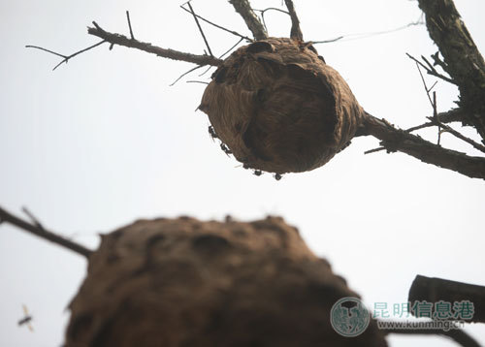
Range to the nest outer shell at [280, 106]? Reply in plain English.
The distance from the camera to the nest outer shell at [280, 106] comes out to 109.8 cm.
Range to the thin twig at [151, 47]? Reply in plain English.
In camera coordinates, the thin twig at [151, 47] has a depth of 145.0 cm.
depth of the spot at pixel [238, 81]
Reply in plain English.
In this image, the depth of the spot at pixel [238, 81] is roughly 114.4 cm.
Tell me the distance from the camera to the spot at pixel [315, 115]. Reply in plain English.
Along the camera's viewing axis, the spot at pixel [315, 115] is 110.5 cm out.
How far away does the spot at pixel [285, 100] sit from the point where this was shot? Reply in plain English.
By my estimate, the spot at pixel [285, 100] is 109.8 cm from the camera.
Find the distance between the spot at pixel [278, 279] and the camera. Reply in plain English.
The spot at pixel [278, 279] has a depth from the camera of 66.9 cm.
